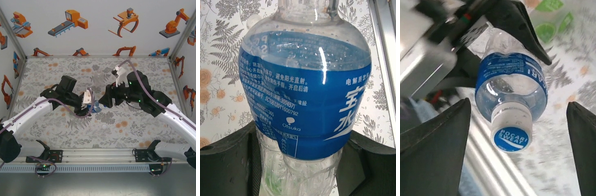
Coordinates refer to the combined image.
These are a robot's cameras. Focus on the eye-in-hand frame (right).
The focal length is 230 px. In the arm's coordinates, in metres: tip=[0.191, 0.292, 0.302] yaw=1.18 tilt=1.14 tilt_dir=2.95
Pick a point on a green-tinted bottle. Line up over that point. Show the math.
Green-tinted bottle: at (551, 14)
Spot straight below the gripper: (544, 111)
Gap right in the picture ≈ -0.041 m, after correcting for the viewing angle (in raw pixels, the point is right of the landing spot)
Gap up in the picture ≈ 0.184 m
Picture right, in the arm's axes = (cos(yaw), sin(yaw)) = (cos(1.18), sin(1.18)) = (0.381, 0.925)
Picture up, in the arm's axes = (-sin(yaw), cos(yaw)) = (-0.925, 0.381)
Move = gap right × picture right + gap up × picture up = -0.041 × (0.381, 0.925) + 0.184 × (-0.925, 0.381) = (-0.186, 0.032) m
Goal = tip + move = (0.191, 0.292) + (-0.186, 0.032) = (0.005, 0.324) m
Length of the move = √((-0.186)² + 0.032²) = 0.189 m
Lined up before moving (within 0.02 m)? 0.189 ≥ 0.02, so no
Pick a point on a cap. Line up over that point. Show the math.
Cap: at (510, 137)
Spot straight below the gripper: (544, 111)
Gap right in the picture ≈ -0.011 m
Gap up in the picture ≈ -0.020 m
Picture right, in the arm's axes = (cos(yaw), sin(yaw)) = (cos(1.18), sin(1.18)) = (0.381, 0.925)
Picture up, in the arm's axes = (-sin(yaw), cos(yaw)) = (-0.925, 0.381)
Move = gap right × picture right + gap up × picture up = -0.011 × (0.381, 0.925) + (-0.020) × (-0.925, 0.381) = (0.014, -0.018) m
Goal = tip + move = (0.191, 0.292) + (0.014, -0.018) = (0.205, 0.274) m
Length of the move = √(0.014² + (-0.018)²) = 0.023 m
Lined up before moving (within 0.02 m)? 0.023 ≥ 0.02, so no
